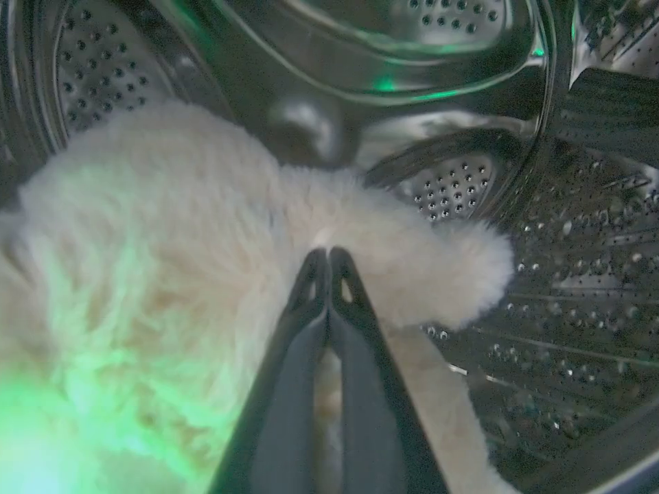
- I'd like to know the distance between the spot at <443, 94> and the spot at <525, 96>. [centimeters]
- 8.5 cm
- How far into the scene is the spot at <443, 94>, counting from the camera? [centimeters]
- 34.0 cm
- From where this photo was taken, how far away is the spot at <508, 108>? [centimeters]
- 34.6 cm
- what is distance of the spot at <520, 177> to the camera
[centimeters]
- 37.0 cm
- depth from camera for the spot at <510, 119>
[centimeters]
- 35.3 cm
